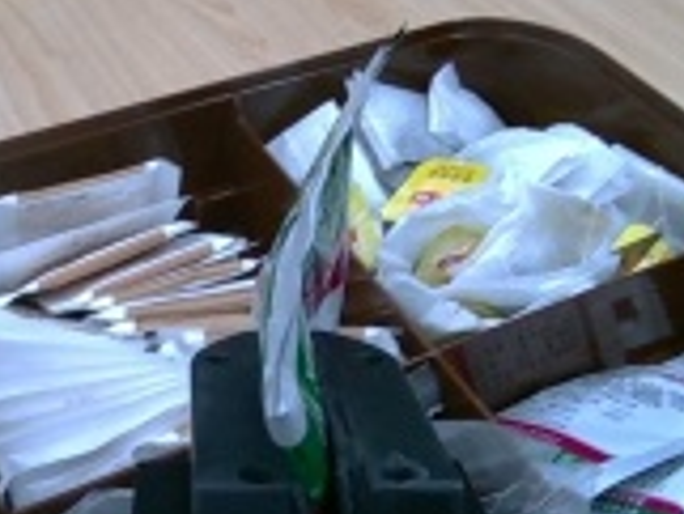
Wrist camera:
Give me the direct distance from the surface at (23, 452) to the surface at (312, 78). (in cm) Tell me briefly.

Around 17.6 cm, point to point.

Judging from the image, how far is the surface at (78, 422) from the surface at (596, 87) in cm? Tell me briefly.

Around 22.3 cm, point to point.

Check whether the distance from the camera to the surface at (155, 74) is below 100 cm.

Yes.

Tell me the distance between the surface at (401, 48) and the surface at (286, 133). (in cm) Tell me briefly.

Just about 5.6 cm.

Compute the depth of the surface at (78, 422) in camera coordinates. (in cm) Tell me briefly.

Approximately 22.1 cm.

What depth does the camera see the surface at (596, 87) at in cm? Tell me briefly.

Around 34.9 cm.

